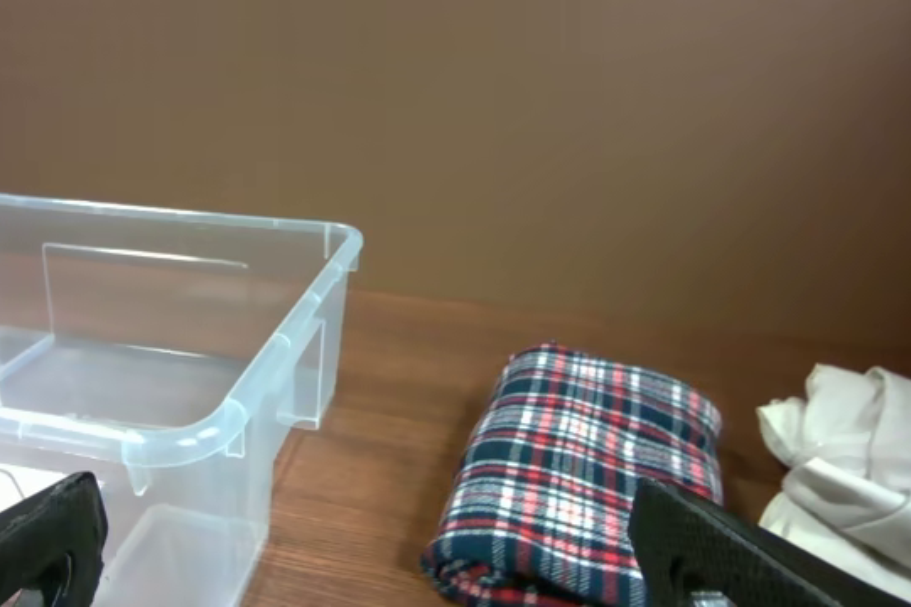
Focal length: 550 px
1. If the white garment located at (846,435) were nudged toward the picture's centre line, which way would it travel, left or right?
left
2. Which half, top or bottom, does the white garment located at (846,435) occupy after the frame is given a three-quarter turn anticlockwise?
bottom
